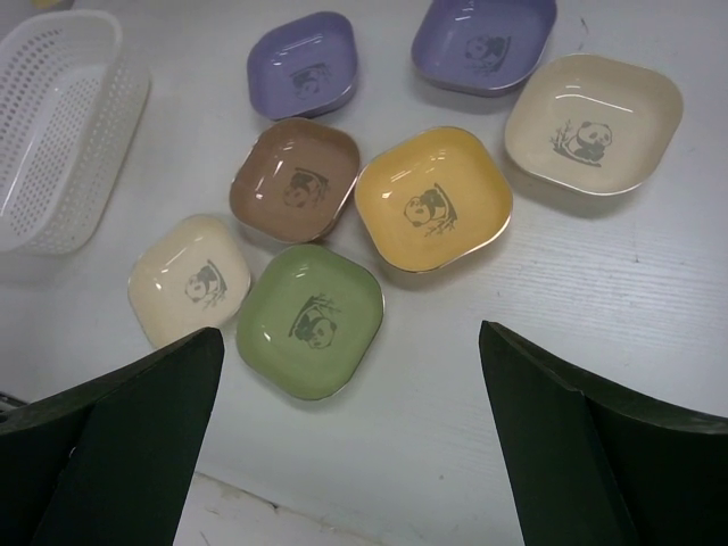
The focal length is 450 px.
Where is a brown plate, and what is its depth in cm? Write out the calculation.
Location: (297, 176)
Edge pixels: (268, 234), (321, 125)
Apparent size = sqrt((321 - 268)**2 + (234 - 125)**2) = 121 px
Physical size ~ 13.9 cm
Depth = focal length * physical size / apparent size = 450 * 13.9 / 121 = 51.7 cm
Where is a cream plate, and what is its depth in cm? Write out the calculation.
Location: (595, 120)
Edge pixels: (520, 98), (666, 148)
Apparent size = sqrt((666 - 520)**2 + (148 - 98)**2) = 154 px
Physical size ~ 14.1 cm
Depth = focal length * physical size / apparent size = 450 * 14.1 / 154 = 41.2 cm
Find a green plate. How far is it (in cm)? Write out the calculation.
Location: (312, 313)
Edge pixels: (273, 382), (343, 258)
Apparent size = sqrt((343 - 273)**2 + (382 - 258)**2) = 142 px
Physical size ~ 14.3 cm
Depth = focal length * physical size / apparent size = 450 * 14.3 / 142 = 45.3 cm
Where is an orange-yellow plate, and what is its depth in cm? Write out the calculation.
Location: (433, 198)
Edge pixels: (369, 231), (496, 168)
Apparent size = sqrt((496 - 369)**2 + (231 - 168)**2) = 142 px
Physical size ~ 14.1 cm
Depth = focal length * physical size / apparent size = 450 * 14.1 / 142 = 44.7 cm
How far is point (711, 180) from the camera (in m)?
0.413
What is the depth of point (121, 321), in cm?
55.2
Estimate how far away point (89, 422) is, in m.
0.078
